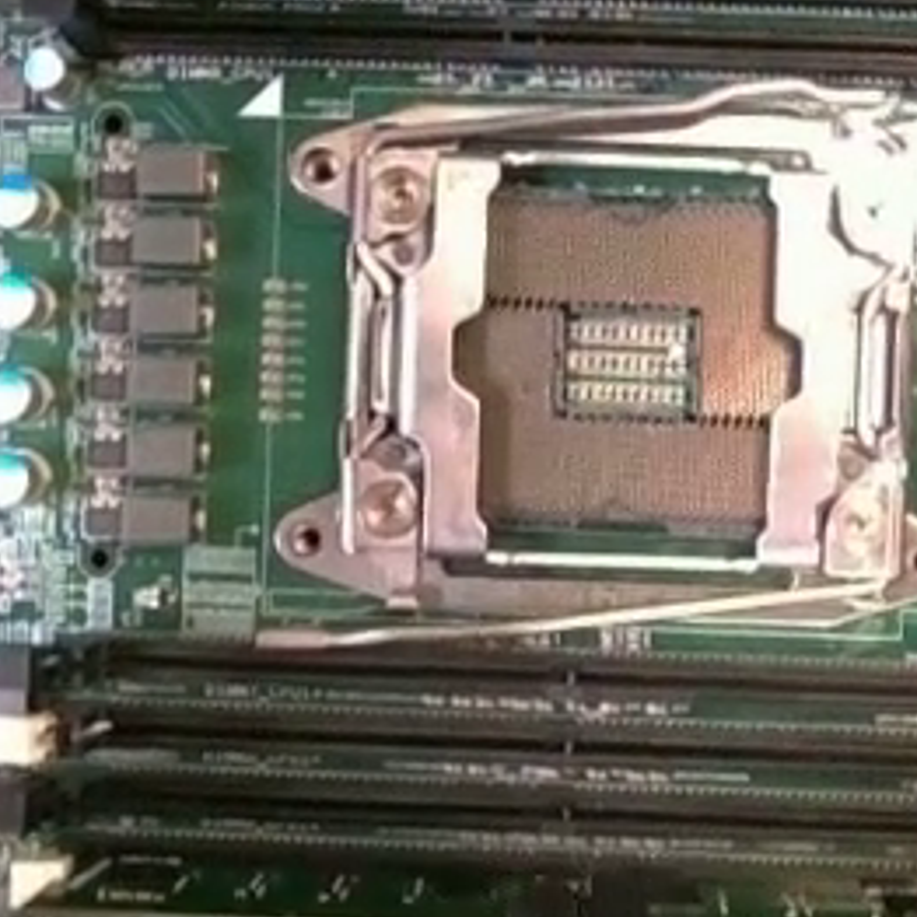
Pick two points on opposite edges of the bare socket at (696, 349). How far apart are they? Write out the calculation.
Real size ≈ 8.3 cm
Edge pixels: (348, 362), (912, 341)
Apparent size = √((912 - 348)² + (362 - 341)²) = 564 px
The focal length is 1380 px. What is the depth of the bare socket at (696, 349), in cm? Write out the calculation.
Depth = focal length × real size / apparent size = 1380 × 8.3 / 564 = 20.3 cm
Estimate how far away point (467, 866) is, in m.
0.21
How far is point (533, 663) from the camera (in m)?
0.21
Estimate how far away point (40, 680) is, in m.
0.20
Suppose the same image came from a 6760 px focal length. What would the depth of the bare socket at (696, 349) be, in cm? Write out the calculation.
Depth = focal length × real size / apparent size = 6760 × 8.3 / 564 = 99.5 cm
